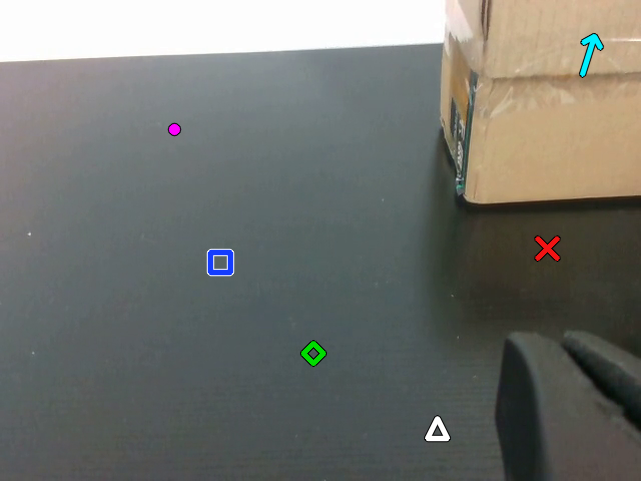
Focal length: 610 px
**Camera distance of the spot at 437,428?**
0.240 m

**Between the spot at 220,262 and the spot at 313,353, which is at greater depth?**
the spot at 220,262

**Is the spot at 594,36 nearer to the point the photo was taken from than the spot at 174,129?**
yep

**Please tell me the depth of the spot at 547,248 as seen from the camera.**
0.316 m

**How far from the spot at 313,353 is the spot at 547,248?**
0.137 m

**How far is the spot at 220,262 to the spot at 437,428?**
0.143 m

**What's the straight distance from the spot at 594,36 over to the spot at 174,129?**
0.276 m

